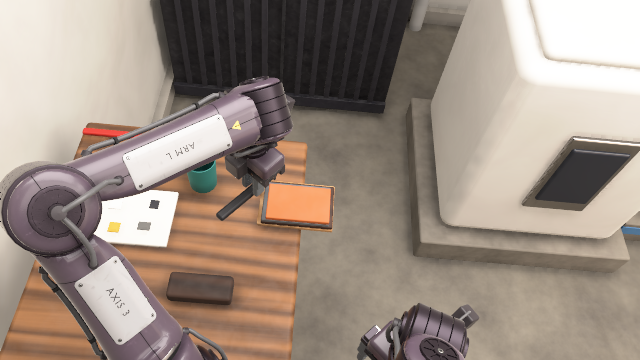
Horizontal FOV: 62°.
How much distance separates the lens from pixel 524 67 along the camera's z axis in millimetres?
1404

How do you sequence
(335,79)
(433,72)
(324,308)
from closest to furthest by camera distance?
(324,308)
(335,79)
(433,72)

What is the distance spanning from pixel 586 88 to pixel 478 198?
1.862 ft

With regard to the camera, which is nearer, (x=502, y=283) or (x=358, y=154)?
(x=502, y=283)

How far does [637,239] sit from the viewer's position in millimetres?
2245

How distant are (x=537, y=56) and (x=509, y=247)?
34.50 inches

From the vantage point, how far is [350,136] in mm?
2441

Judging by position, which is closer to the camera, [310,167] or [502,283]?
[502,283]

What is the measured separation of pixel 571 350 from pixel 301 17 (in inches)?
63.04

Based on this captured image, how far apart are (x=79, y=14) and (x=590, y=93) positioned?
1396mm

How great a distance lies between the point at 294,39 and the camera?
218.0 centimetres

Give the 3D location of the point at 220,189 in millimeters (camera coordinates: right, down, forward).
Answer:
(-231, 22, 1249)

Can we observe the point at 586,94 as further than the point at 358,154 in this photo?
No

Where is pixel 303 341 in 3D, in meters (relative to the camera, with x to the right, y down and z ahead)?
(-0.058, 0.572, 1.902)

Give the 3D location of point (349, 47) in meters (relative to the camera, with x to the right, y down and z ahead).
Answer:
(0.120, -0.539, 2.185)

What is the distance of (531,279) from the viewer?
211.7 cm

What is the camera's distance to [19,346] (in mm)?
1016

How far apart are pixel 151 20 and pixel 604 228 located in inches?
75.62

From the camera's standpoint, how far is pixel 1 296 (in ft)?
3.949

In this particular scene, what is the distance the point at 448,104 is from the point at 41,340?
157.4 cm

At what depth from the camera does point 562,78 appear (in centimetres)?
139.1

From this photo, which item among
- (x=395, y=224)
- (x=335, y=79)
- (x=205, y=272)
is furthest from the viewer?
(x=335, y=79)

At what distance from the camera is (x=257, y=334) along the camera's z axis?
1068 mm
